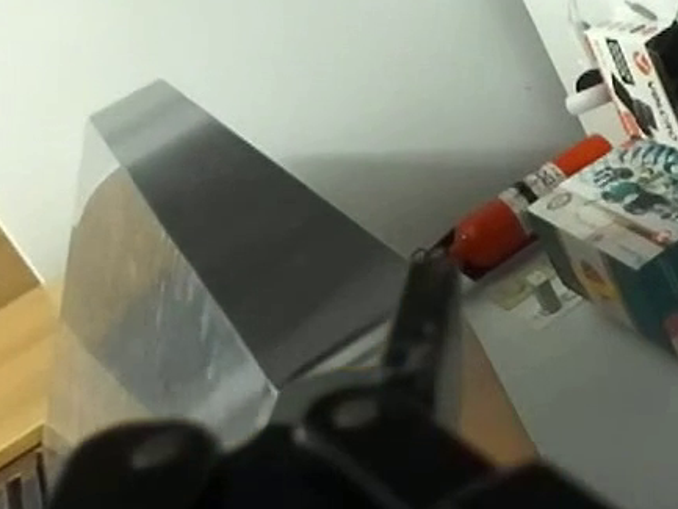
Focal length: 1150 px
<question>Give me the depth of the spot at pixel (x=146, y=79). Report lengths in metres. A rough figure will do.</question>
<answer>1.7 m</answer>
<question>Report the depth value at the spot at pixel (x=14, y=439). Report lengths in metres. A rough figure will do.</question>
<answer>1.3 m</answer>
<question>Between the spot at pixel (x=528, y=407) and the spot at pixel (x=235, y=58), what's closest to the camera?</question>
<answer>the spot at pixel (x=528, y=407)</answer>
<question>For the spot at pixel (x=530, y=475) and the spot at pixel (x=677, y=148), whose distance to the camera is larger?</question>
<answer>the spot at pixel (x=677, y=148)</answer>
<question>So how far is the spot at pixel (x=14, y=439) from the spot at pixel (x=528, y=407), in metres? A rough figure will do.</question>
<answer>0.6 m</answer>
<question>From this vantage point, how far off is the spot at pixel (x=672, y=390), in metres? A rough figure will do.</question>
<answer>1.3 m</answer>
